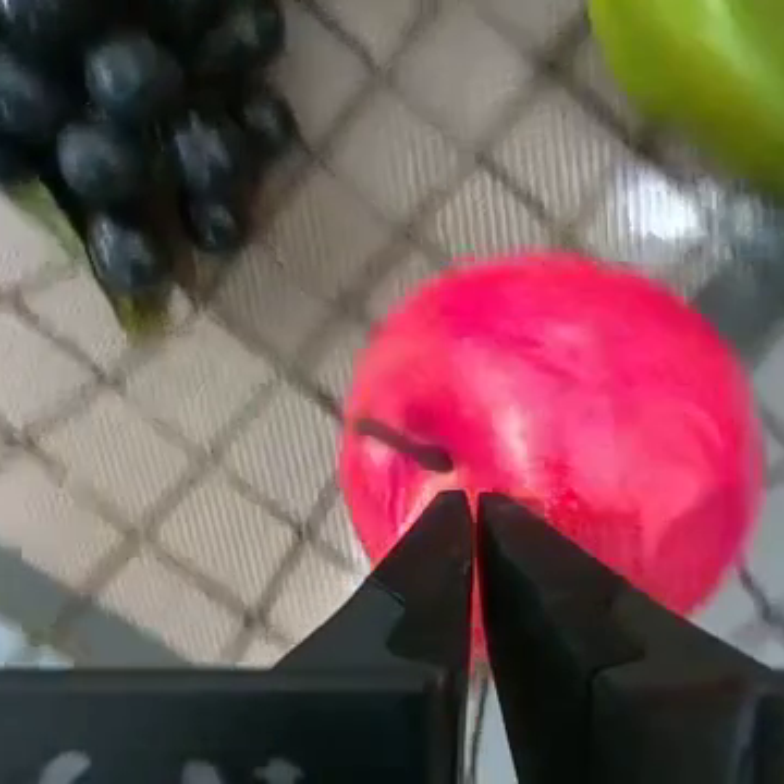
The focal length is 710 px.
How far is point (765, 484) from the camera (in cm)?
18.8
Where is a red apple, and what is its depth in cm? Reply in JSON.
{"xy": [543, 369], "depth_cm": 11.1}
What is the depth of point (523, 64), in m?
0.163
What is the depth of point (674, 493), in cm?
11.0
